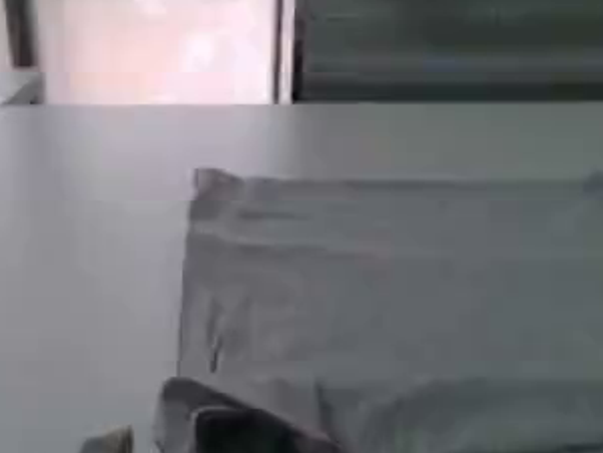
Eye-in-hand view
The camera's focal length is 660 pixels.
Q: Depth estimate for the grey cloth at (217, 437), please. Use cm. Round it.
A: It's roughly 24 cm from the lens.
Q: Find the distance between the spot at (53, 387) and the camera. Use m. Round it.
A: About 0.27 m from the camera.
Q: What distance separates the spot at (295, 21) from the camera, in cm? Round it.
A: Depth: 111 cm.
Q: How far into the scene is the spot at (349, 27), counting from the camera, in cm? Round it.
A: 151 cm from the camera.
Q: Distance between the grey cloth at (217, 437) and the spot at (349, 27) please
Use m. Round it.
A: ~1.38 m
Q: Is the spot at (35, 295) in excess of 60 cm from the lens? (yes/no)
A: no
